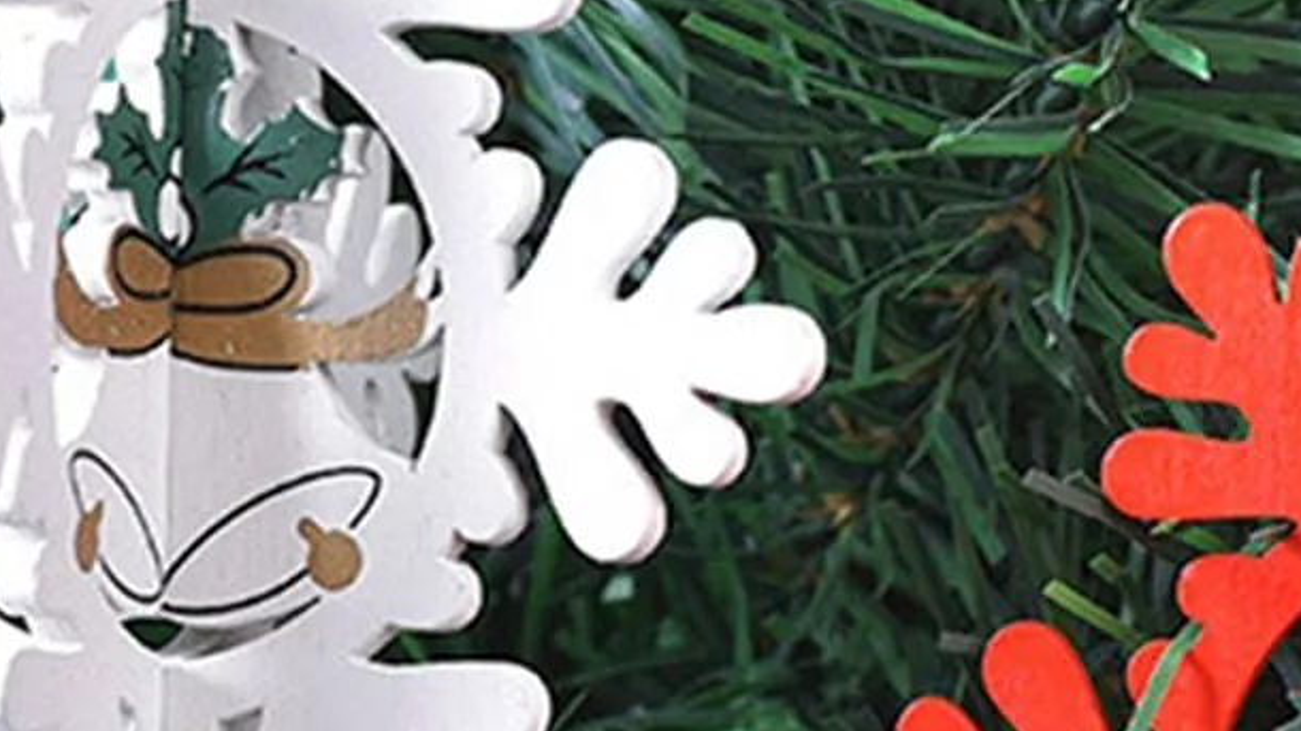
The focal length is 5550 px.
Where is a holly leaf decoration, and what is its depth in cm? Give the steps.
Position in the image: (207, 150)
Edge pixels: (107, 114), (314, 190)
Apparent size = √((314 − 107)² + (190 − 114)²) = 221 px
Real size ≈ 1.5 cm
Distance = focal length × real size / apparent size = 5550 × 1.5 / 221 = 37.7 cm
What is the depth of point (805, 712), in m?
0.398
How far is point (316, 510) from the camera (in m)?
0.371
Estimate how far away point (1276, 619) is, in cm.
36.9
